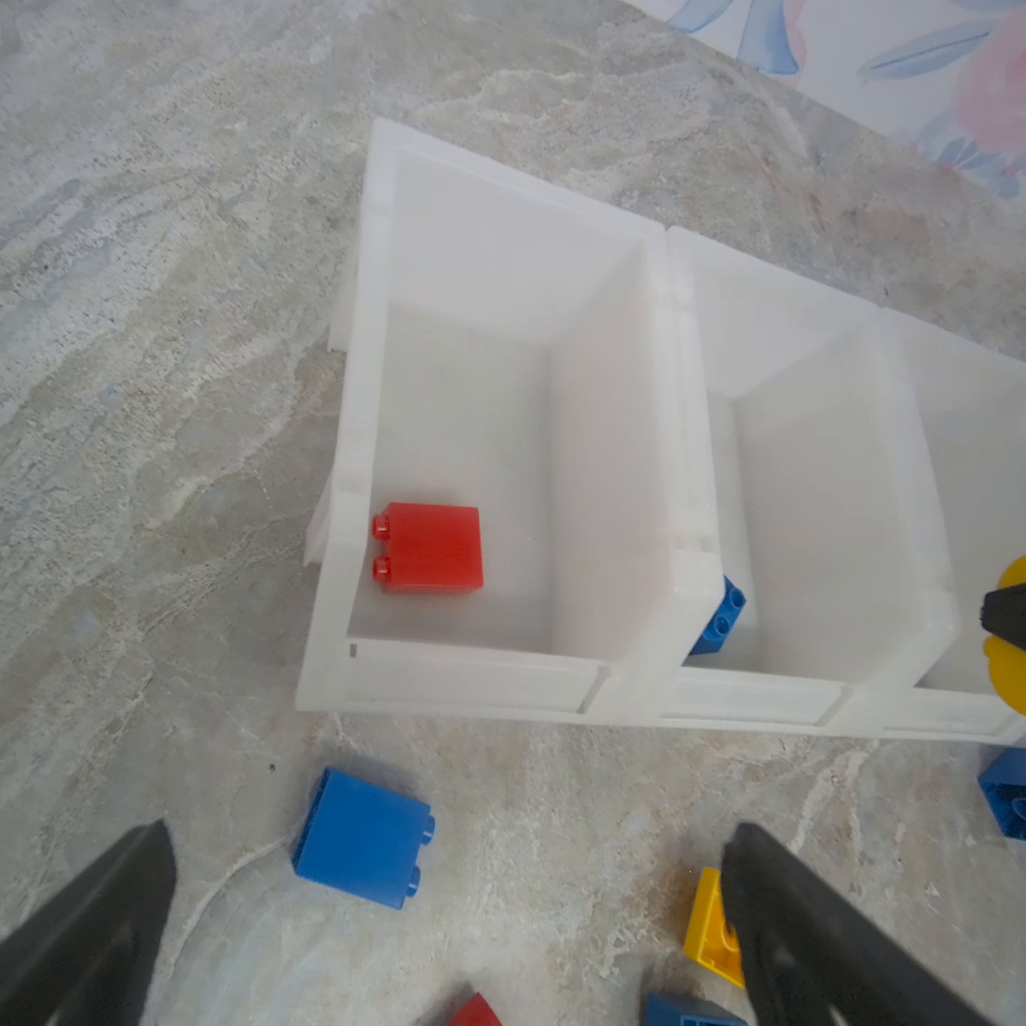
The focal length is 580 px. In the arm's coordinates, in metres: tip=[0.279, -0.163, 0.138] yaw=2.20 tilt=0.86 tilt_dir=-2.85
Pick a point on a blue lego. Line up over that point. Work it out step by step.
Blue lego: at (365, 835)
Spot straight below the gripper: (334, 786)
Gap right in the image ≈ 0.012 m
Gap up in the image ≈ -0.015 m
Image right, in the arm's axes = (cos(yaw), sin(yaw)) = (cos(2.20), sin(2.20)) = (-0.589, 0.808)
Image up, in the arm's axes = (-sin(yaw), cos(yaw)) = (-0.808, -0.589)
Move = gap right * image right + gap up * image up = 0.012 * (-0.589, 0.808) + (-0.015) * (-0.808, -0.589) = (0.005, 0.019) m
Target = tip + move = (0.279, -0.163) + (0.005, 0.019) = (0.284, -0.144) m
Length of the move = sqrt(0.005^2 + 0.019^2) = 0.01965 m
Already lined up (within 0.02 m)? 0.01965 < 0.02, so yes
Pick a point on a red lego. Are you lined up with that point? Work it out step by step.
Red lego: at (433, 536)
Spot straight below the gripper: (334, 786)
Gap right in the image ≈ 0.033 m
Gap up in the image ≈ 0.083 m
Image right, in the arm's axes = (cos(yaw), sin(yaw)) = (cos(2.20), sin(2.20)) = (-0.589, 0.808)
Image up, in the arm's axes = (-sin(yaw), cos(yaw)) = (-0.808, -0.589)
Move = gap right * image right + gap up * image up = 0.033 * (-0.589, 0.808) + 0.083 * (-0.808, -0.589) = (-0.087, -0.022) m
Target = tip + move = (0.279, -0.163) + (-0.087, -0.022) = (0.192, -0.185) m
Length of the move = sqrt((-0.087)^2 + (-0.022)^2) = 0.090 m
Lined up (within 0.02 m)? 0.090 >= 0.02, so no
